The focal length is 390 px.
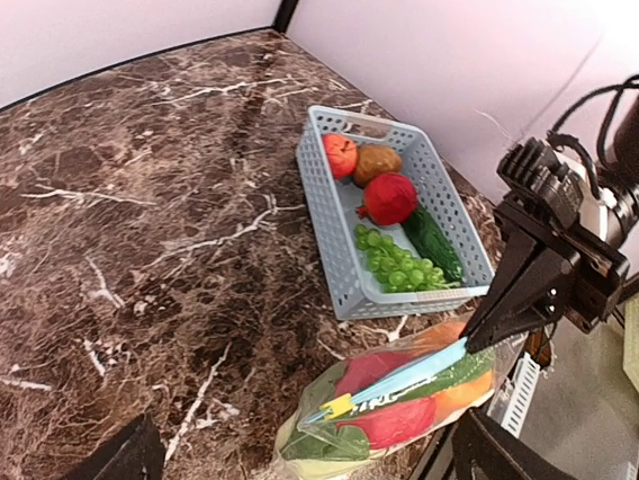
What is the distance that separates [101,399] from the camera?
0.290 m

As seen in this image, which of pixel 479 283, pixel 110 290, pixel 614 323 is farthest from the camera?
pixel 614 323

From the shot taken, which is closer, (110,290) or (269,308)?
(110,290)

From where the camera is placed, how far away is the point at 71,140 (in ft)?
1.388

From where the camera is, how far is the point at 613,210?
0.674 ft

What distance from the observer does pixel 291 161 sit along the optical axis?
1.826 ft

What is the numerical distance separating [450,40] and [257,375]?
690mm

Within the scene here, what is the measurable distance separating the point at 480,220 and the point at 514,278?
492 mm

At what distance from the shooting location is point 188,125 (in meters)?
0.517

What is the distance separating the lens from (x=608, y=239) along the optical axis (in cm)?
20.5

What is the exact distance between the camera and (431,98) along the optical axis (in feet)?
2.492

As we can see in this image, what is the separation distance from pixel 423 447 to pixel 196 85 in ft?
2.017

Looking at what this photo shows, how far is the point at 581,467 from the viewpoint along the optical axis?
44.0 centimetres

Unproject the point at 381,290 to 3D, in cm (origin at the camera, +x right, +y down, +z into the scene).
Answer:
(7.9, 6.3, 47.9)

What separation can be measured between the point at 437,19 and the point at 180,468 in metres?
0.822

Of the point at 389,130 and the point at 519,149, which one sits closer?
the point at 519,149

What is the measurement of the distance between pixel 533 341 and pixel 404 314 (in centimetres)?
26.2

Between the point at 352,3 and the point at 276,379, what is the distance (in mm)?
761

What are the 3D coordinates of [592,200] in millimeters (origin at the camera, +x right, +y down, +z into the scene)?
(179, -25, 209)

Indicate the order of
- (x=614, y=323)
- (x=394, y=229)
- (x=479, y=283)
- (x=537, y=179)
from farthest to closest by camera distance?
(x=614, y=323) → (x=394, y=229) → (x=479, y=283) → (x=537, y=179)

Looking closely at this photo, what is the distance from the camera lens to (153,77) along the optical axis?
551 millimetres

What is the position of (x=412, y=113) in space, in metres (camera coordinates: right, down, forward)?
(0.206, -0.277, 0.803)

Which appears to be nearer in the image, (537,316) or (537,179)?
(537,179)
